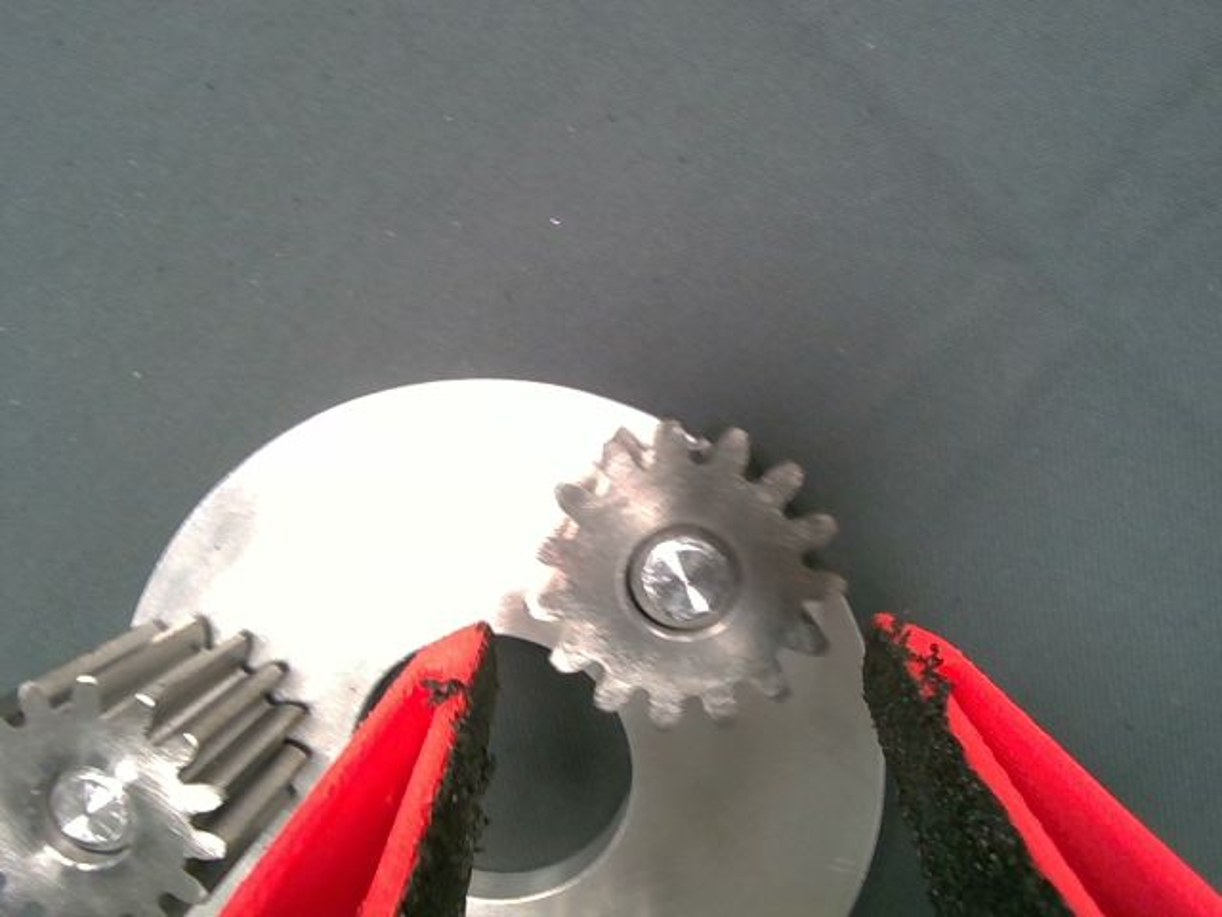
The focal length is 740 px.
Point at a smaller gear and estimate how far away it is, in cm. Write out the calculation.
Location: (688, 575)
Endpoints: (652, 715), (729, 431)
Span in pixels = sqrt((729 - 652)**2 + (715 - 431)**2) = 294 px
True span ~ 3.8 cm
Distance from the camera = focal length * true span / span in pixels = 740 * 3.8 / 294 = 9.6 cm
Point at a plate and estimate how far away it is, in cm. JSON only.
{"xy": [344, 514], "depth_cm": 12.5}
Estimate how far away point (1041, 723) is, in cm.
13.2
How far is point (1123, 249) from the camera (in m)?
0.123
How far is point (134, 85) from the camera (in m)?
0.127
